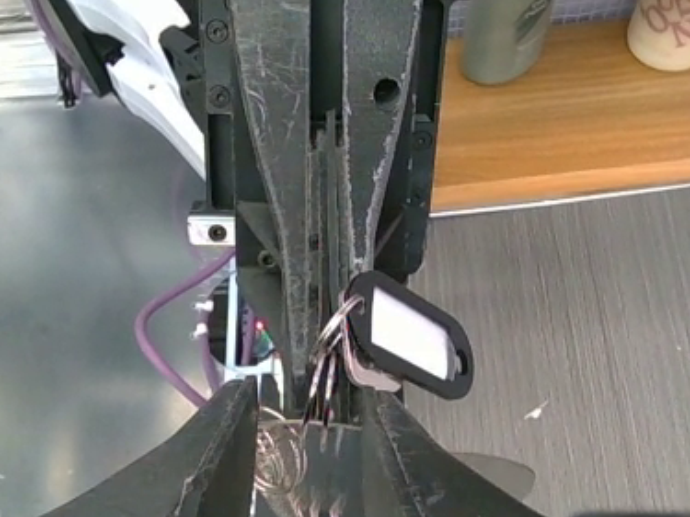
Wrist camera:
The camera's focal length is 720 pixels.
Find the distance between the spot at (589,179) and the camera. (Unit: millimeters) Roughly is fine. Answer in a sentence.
It's 631 millimeters away.
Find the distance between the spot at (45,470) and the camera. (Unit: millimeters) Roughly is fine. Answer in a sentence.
It's 536 millimeters away.
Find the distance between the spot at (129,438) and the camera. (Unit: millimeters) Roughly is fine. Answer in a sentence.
It's 546 millimeters away.
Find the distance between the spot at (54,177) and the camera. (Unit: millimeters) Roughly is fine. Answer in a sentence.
It's 669 millimeters away.
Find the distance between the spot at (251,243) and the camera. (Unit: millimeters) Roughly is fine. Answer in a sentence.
It's 227 millimeters away.
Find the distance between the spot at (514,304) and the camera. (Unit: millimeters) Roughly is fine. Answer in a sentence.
It's 591 millimeters away.
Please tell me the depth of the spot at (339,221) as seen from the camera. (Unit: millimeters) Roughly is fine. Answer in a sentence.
Its depth is about 179 millimeters.
